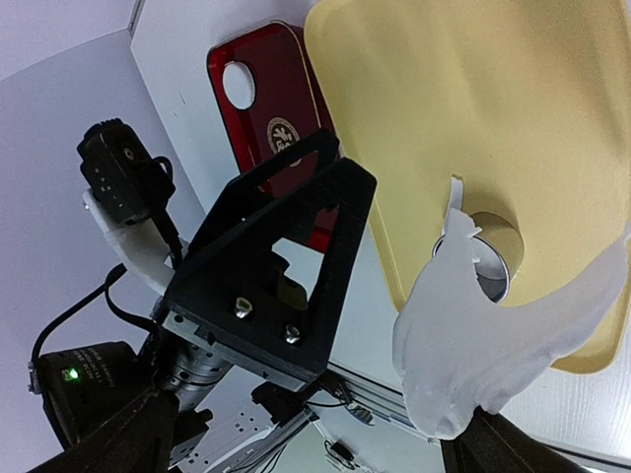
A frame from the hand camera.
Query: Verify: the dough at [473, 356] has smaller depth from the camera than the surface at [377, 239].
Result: Yes
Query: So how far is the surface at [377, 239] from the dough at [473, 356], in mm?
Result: Roughly 234mm in a straight line.
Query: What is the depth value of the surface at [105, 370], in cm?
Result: Roughly 15.0cm.
